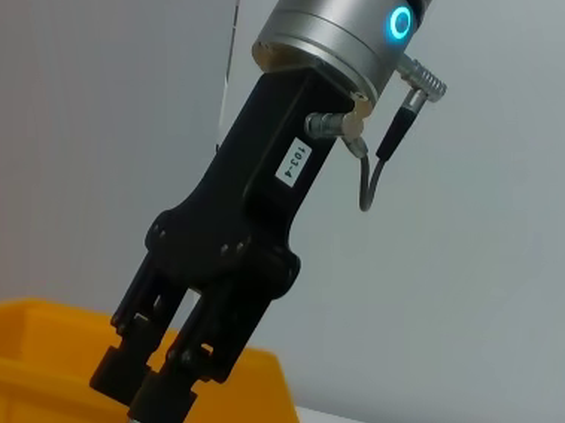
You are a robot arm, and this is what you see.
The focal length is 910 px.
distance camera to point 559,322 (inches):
32
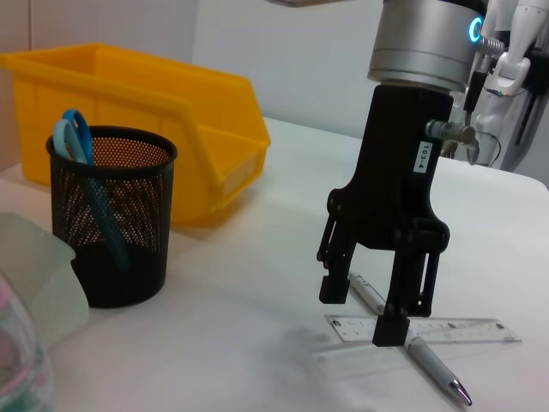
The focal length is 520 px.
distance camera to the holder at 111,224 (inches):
13
